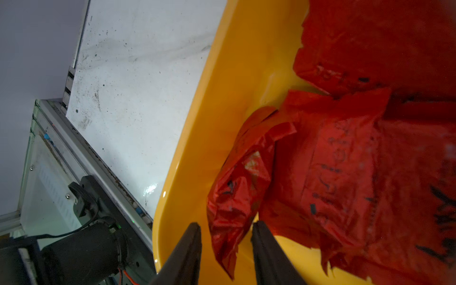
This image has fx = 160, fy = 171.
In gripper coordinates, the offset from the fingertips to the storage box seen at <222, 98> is 0.3 cm to the left, 6.6 cm up and 3.1 cm forward.
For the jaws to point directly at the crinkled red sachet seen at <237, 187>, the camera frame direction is up.
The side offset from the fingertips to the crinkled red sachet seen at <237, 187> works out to 0.6 cm to the right.
